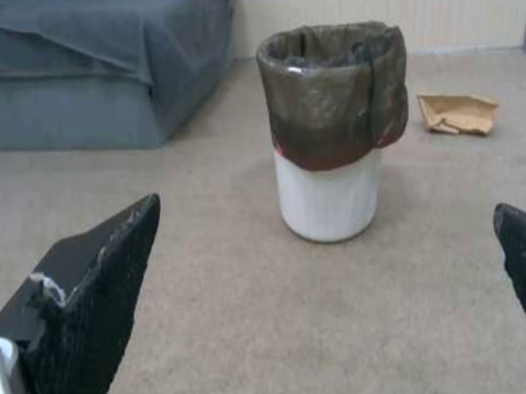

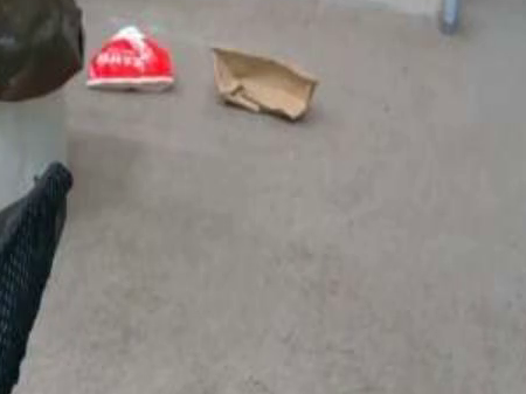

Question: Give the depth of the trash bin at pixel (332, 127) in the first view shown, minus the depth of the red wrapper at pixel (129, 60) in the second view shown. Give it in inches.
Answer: -18.0

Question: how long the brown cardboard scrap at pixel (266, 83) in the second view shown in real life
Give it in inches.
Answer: 7.3

